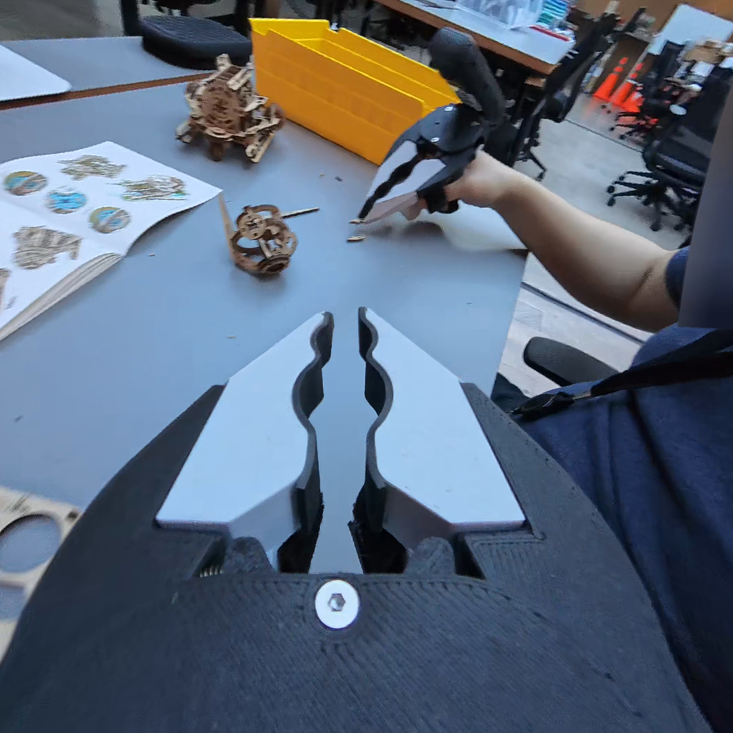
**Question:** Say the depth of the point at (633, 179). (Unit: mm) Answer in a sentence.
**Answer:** From where the picture was taken, the point at (633, 179) is about 3916 mm away.

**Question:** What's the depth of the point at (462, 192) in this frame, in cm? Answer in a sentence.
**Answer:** In camera coordinates, the point at (462, 192) has a depth of 41.8 cm.

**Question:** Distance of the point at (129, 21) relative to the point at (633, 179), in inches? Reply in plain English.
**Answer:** Straight-line distance, the point at (633, 179) to the point at (129, 21): 180.2 in.

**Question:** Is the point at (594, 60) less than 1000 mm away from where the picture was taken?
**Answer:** no

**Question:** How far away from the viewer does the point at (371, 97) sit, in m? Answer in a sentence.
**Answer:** The z-distance from the camera to the point at (371, 97) is 0.482 m.

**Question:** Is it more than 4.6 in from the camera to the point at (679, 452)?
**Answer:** yes

